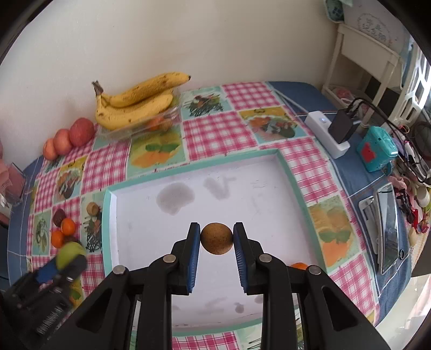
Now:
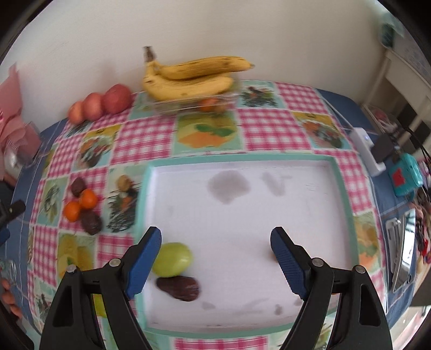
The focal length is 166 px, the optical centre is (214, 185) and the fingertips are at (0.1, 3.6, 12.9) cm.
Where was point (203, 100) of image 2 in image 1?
[150, 120]
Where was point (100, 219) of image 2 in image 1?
[80, 242]
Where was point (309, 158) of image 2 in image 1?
[252, 156]
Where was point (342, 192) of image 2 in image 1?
[292, 183]
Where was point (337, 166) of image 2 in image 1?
[284, 158]
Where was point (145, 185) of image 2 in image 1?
[104, 210]
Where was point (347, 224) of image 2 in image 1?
[303, 215]
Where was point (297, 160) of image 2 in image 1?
[240, 161]
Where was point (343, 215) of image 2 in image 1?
[298, 206]
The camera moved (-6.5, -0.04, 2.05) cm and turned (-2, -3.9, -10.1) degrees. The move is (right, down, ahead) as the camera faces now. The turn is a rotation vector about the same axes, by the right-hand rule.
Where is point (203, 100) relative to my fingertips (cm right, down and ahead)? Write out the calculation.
Same point in image 1: (150, 120)
Lens distortion: too large to triangulate
Estimated depth ≈ 26.2 cm
Right of the camera ≈ -2.0 cm
Down from the camera ≈ -14.9 cm
Offset = (right, down, depth) − fingertips = (-2.0, -14.9, 26.2) − (0.1, 3.6, 12.9) = (-2.1, -18.5, 13.3) cm
Would the fingertips close on that exact spot? no
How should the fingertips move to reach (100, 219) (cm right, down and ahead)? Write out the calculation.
Same point in image 1: (80, 242)
Lens distortion: too large to triangulate
Estimated depth ≈ 20.7 cm
Right of the camera ≈ -17.6 cm
Down from the camera ≈ 5.3 cm
Offset = (right, down, depth) − fingertips = (-17.6, 5.3, 20.7) − (0.1, 3.6, 12.9) = (-17.7, 1.7, 7.8) cm
Would the fingertips close on that exact spot? no
